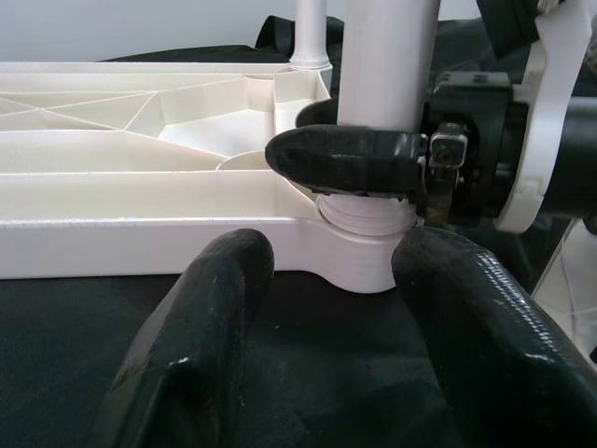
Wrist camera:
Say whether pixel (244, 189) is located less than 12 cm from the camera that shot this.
Nope.
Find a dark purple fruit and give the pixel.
Not in the image.
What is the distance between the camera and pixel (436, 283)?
7.5 cm.
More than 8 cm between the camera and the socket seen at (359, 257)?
Yep.
